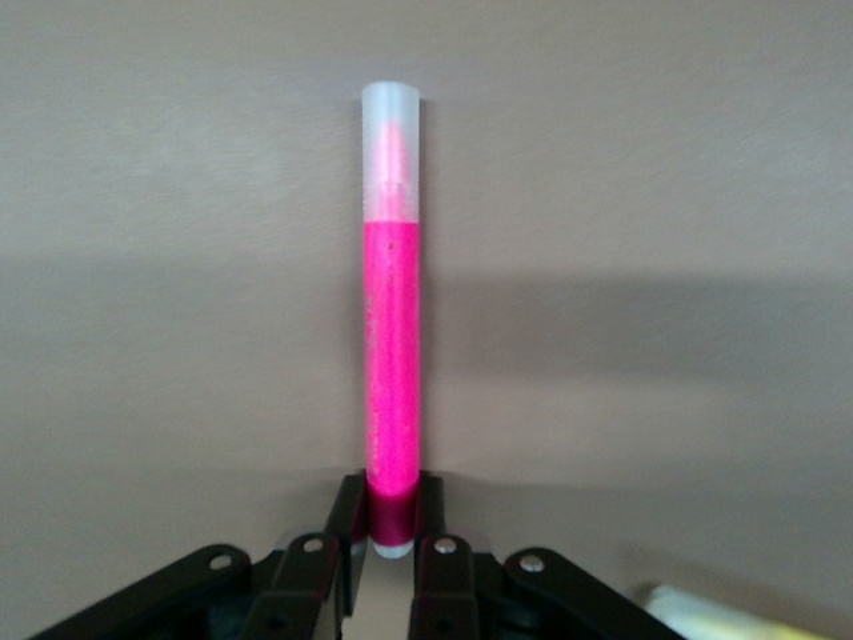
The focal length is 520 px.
I need the length of the magenta pen. I need it in m. Just the number.
Answer: 0.130
Quick one: is the magenta pen under 0.04 meters wide?
Answer: Yes.
Range to the magenta pen (m)? Just the number.
Answer: 0.138
